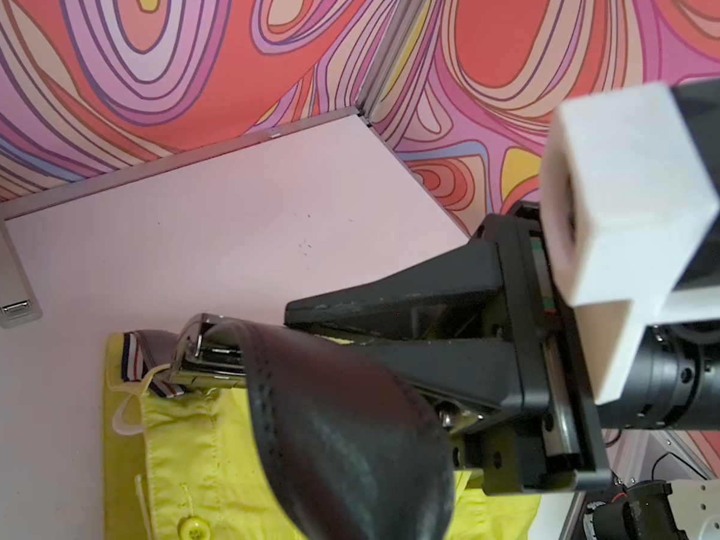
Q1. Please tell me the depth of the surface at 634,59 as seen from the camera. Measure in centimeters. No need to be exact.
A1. It's 57 cm away.

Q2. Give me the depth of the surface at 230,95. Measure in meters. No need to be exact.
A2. Around 0.63 m.

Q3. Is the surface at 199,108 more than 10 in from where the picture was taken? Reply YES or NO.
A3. YES.

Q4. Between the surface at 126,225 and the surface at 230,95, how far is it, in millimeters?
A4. Around 240 mm, point to point.

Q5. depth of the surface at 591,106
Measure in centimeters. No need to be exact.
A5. Roughly 8 cm.

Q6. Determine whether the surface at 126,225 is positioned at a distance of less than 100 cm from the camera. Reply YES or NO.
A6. YES.

